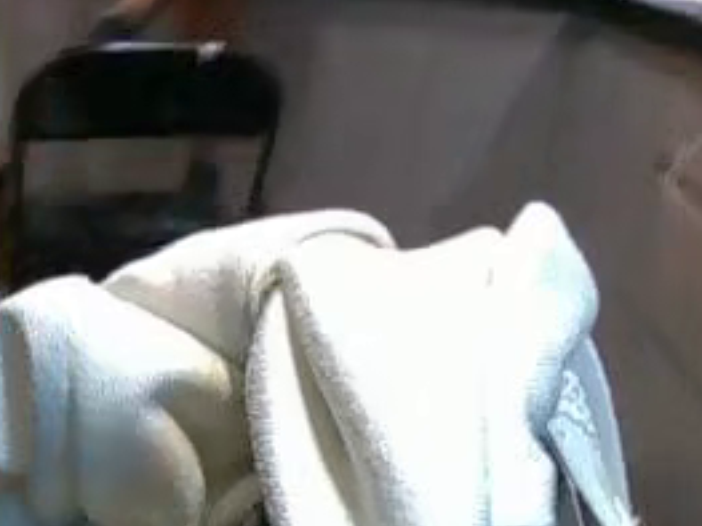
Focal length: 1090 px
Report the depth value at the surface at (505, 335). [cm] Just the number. 9.4
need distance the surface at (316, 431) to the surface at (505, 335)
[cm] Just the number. 2.1
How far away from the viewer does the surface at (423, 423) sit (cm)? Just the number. 8.4
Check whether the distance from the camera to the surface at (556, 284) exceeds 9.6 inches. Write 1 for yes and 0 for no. 0
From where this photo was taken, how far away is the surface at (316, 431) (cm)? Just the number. 8.2
